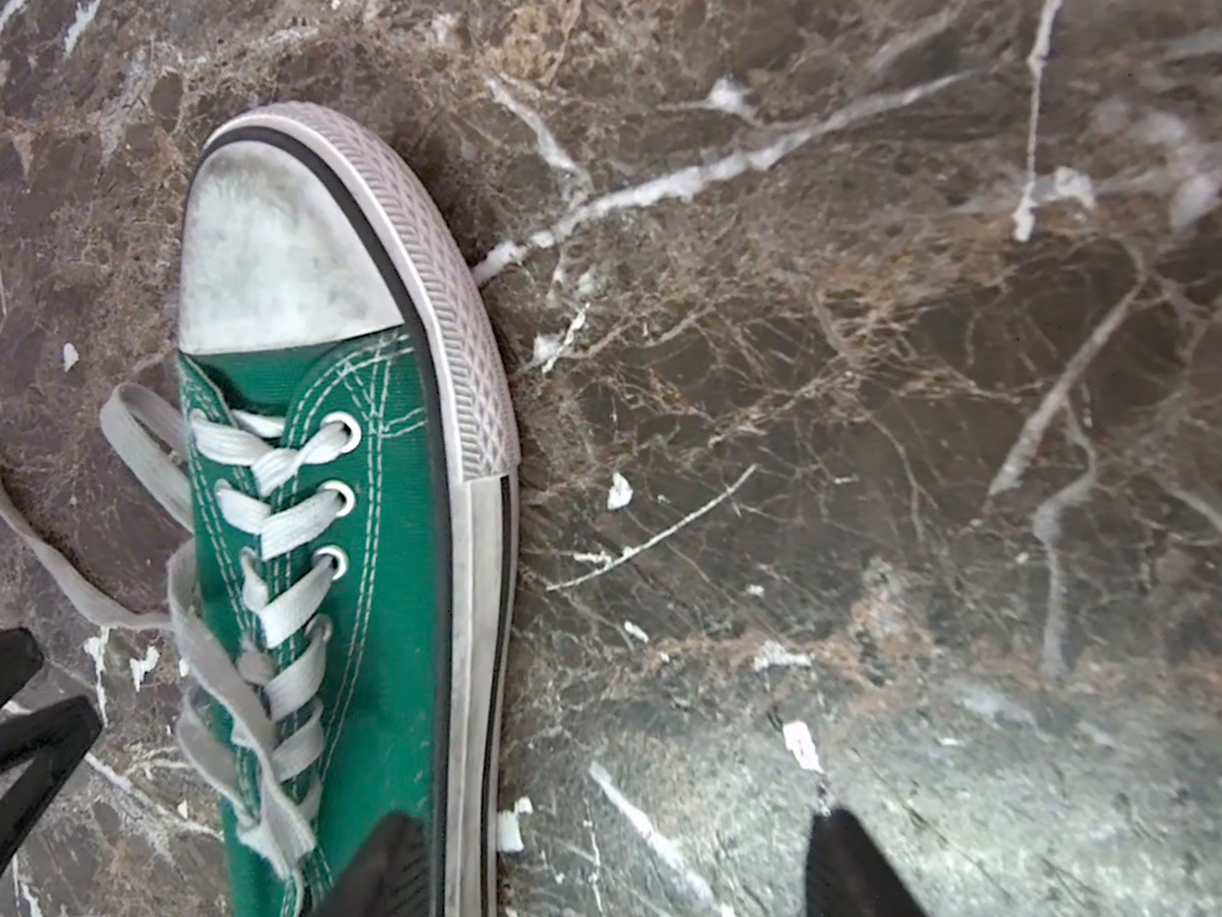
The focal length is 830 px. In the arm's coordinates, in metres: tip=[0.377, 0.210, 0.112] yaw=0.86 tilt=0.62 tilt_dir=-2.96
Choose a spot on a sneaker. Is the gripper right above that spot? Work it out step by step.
Sneaker: at (342, 433)
Spot straight below the gripper: (827, 591)
Gap right in the picture ≈ -0.106 m
Gap up in the picture ≈ 0.031 m
Picture right, in the arm's axes = (cos(yaw), sin(yaw)) = (cos(0.86), sin(0.86)) = (0.652, 0.758)
Picture up, in the arm's axes = (-sin(yaw), cos(yaw)) = (-0.758, 0.652)
Move = gap right × picture right + gap up × picture up = -0.106 × (0.652, 0.758) + 0.031 × (-0.758, 0.652) = (-0.093, -0.060) m
Goal = tip + move = (0.377, 0.210) + (-0.093, -0.060) = (0.284, 0.150) m
Length of the move = √((-0.093)² + (-0.060)²) = 0.111 m
Lined up (within 0.02 m)? 0.111 ≥ 0.02, so no
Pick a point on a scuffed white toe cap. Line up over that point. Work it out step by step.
Scuffed white toe cap: at (286, 284)
Spot straight below the gripper: (827, 591)
Gap right in the picture ≈ -0.117 m
Gap up in the picture ≈ 0.064 m
Picture right, in the arm's axes = (cos(yaw), sin(yaw)) = (cos(0.86), sin(0.86)) = (0.652, 0.758)
Picture up, in the arm's axes = (-sin(yaw), cos(yaw)) = (-0.758, 0.652)
Move = gap right × picture right + gap up × picture up = -0.117 × (0.652, 0.758) + 0.064 × (-0.758, 0.652) = (-0.125, -0.047) m
Goal = tip + move = (0.377, 0.210) + (-0.125, -0.047) = (0.252, 0.163) m
Length of the move = √((-0.125)² + (-0.047)²) = 0.134 m
Lined up already (within 0.02 m)? 0.134 ≥ 0.02, so no
